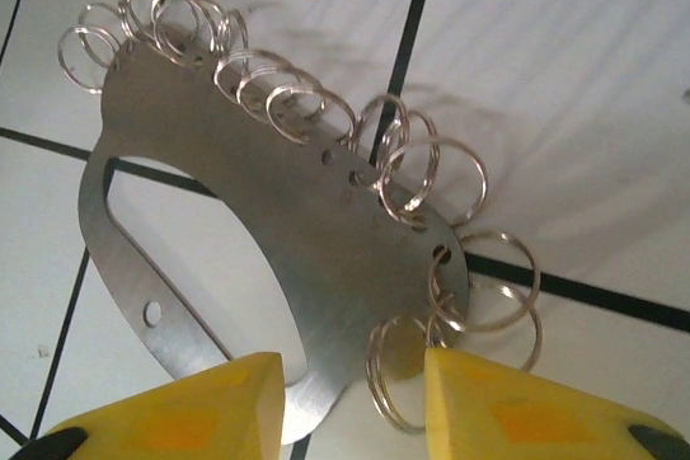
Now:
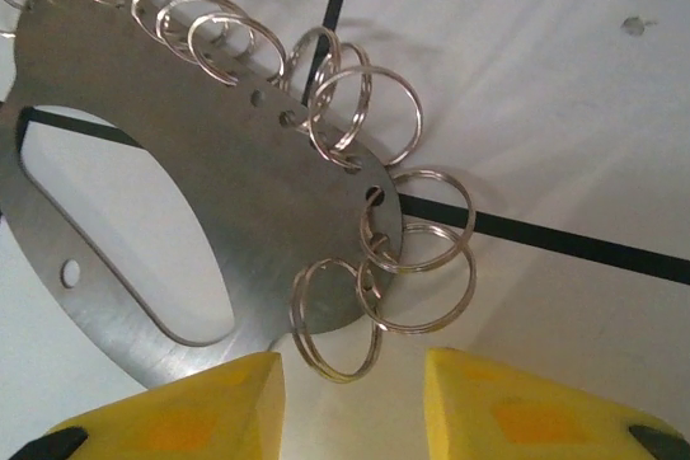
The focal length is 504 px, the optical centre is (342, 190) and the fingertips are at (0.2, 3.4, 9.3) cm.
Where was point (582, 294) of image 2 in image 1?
[647, 356]
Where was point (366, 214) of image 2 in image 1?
[434, 271]
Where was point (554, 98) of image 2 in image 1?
[616, 165]
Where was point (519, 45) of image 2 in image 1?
[581, 111]
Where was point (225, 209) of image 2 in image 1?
[297, 260]
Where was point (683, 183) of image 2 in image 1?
out of view
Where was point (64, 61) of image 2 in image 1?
[146, 116]
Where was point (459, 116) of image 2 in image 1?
[522, 180]
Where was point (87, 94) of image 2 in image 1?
[167, 148]
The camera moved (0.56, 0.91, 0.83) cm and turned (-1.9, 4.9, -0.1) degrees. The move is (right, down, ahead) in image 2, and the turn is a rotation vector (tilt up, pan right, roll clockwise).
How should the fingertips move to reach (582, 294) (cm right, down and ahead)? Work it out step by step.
Same point in image 1: (647, 356)
Lens distortion: small
Without the rotation = (647, 356) rotated by (1.9, -4.9, 0.1) degrees = (588, 331)
Disparity in y = 331 - 294 = 37 px
Pixels from centre = 331 - 190 = 141 px
Depth = (focal length * move down - pixels from centre * move ahead) / disparity = (504 * 0.91 - 141 * 0.83) / 37 = (458.64 - 117.03) / 37 = 341.61 / 37 = 9.2 cm
Right of the camera = (x - centre x) * depth / focal length = (582 - 342) * 9.2 / 504 = 4.4 cm
Down from the camera = (y - centre y) * depth / focal length = (294 - 190) * 9.2 / 504 = 1.9 cm
Offset = (right, down, depth) - fingertips = (4.4, 1.9, 9.2) - (0.2, 3.4, 9.3) = (4.2, -1.5, -0.1) cm
Would closing now pinch that exact spot? maybe
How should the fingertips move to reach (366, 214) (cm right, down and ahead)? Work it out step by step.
Same point in image 1: (434, 271)
Lens distortion: small
Without the rotation = (434, 271) rotated by (1.9, -4.9, 0.1) degrees = (390, 253)
Disparity in y = 253 - 214 = 39 px
Pixels from centre = 253 - 190 = 63 px
Depth = (focal length * move down - pixels from centre * move ahead) / disparity = (504 * 0.91 - 63 * 0.83) / 39 = (458.64 - 52.29) / 39 = 406.35 / 39 = 10.4 cm
Right of the camera = (x - centre x) * depth / focal length = (366 - 342) * 10.4 / 504 = 0.5 cm
Down from the camera = (y - centre y) * depth / focal length = (214 - 190) * 10.4 / 504 = 0.5 cm
Offset = (right, down, depth) - fingertips = (0.5, 0.5, 10.4) - (0.2, 3.4, 9.3) = (0.3, -2.9, 1.1) cm
Would closing now pinch that exact spot? no
